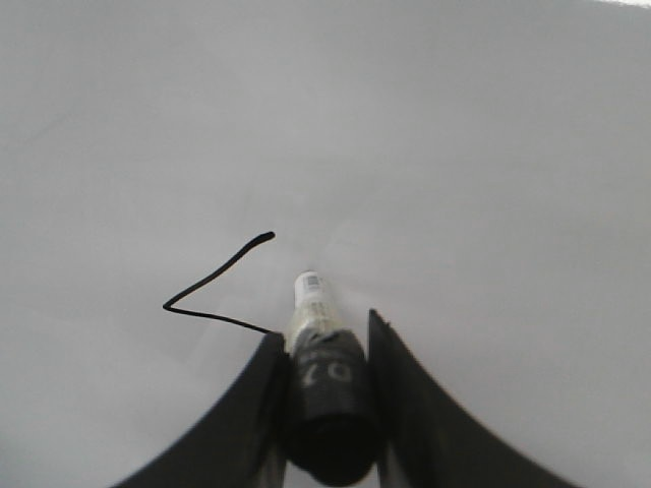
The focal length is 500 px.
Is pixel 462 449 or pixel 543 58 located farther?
pixel 543 58

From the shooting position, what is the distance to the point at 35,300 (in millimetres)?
291

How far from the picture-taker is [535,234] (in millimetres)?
201

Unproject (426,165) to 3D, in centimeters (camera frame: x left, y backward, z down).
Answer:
(-4.2, -20.4, -2.7)

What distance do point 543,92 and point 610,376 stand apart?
4.72 inches

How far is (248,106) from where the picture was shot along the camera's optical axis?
21.4cm

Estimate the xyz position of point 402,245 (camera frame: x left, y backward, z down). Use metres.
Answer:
(-0.035, -0.216, 0.006)

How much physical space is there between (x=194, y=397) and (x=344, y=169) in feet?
0.532

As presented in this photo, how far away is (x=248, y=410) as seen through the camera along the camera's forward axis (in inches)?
3.28

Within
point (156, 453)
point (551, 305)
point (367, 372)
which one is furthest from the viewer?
point (156, 453)

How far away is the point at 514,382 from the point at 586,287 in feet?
0.178

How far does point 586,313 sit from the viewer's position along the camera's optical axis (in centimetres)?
20.3

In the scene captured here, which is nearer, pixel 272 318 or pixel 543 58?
pixel 543 58

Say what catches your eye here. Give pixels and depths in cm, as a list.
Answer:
- black-and-white marker (323, 390): 9.2 cm

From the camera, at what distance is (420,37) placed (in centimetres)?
19.0

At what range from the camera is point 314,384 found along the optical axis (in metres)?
0.094

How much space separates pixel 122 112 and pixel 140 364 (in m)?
0.141

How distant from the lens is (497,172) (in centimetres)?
19.8
